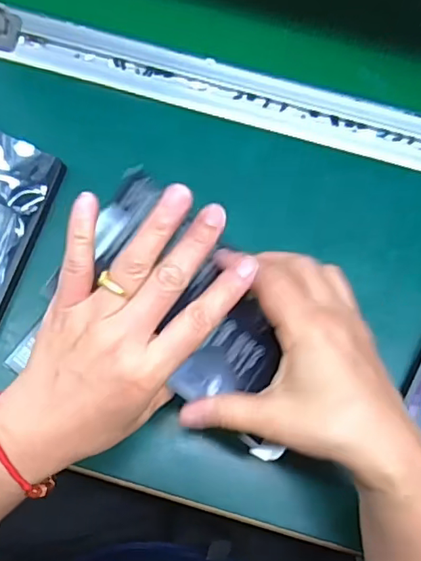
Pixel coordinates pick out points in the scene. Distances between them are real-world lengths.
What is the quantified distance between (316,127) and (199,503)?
313 millimetres

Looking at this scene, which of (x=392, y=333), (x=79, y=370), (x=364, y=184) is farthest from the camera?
(x=364, y=184)

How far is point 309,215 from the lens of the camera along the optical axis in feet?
1.490

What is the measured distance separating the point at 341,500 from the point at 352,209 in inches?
8.93

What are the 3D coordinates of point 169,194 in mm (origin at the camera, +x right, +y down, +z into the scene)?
(-22, -36, 284)

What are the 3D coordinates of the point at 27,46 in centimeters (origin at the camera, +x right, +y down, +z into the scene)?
(-15.3, -17.6, 49.2)

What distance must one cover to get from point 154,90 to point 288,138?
11.5 centimetres

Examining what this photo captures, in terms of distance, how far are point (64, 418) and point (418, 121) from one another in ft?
1.232

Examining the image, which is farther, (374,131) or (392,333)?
(374,131)

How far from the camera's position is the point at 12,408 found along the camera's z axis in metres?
0.275

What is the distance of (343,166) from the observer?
473 millimetres

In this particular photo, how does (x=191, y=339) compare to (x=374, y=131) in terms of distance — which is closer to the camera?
(x=191, y=339)

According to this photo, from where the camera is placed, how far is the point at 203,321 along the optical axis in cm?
28.8

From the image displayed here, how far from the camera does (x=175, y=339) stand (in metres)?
0.283

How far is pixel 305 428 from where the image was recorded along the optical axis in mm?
292

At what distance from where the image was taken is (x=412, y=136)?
0.490 m

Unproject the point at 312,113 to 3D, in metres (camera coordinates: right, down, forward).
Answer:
(0.076, -0.118, 0.491)

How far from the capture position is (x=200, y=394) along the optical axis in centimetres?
32.4

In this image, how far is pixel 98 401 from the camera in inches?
10.67

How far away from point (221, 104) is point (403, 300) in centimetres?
21.3

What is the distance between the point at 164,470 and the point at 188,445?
28mm

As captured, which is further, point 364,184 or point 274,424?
point 364,184

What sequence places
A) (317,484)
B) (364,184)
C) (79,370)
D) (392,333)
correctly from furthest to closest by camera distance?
(364,184) > (392,333) > (317,484) > (79,370)
